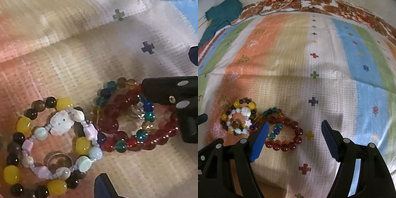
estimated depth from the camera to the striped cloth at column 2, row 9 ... 0.243 meters.
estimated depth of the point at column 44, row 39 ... 0.224 meters.
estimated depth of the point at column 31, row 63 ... 0.206 meters.
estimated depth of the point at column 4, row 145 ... 0.162 meters.
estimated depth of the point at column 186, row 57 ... 0.244 meters.
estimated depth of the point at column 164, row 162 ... 0.183 meters.
